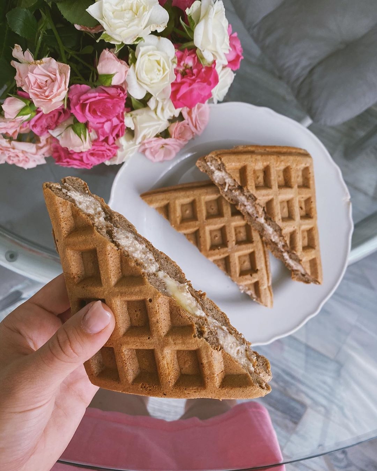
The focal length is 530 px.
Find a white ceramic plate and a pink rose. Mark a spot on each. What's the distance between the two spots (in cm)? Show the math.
White ceramic plate: pixel (202, 268), depth ~ 58.7 cm
Pink rose: pixel (42, 79), depth ~ 37.8 cm
Difference in the image plane ~ 19.2 cm
Depth difference = 58.7 - 37.8 = 20.9 cm
Straight-line distance = sqrt(difference in the image plane**2 + depth difference**2) = sqrt(19.2**2 + 20.9**2) = 28.4 cm
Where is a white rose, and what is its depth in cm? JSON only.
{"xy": [152, 68], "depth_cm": 39.7}
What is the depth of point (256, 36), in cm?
59.1
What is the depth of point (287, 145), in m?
0.575
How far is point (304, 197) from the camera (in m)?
0.563
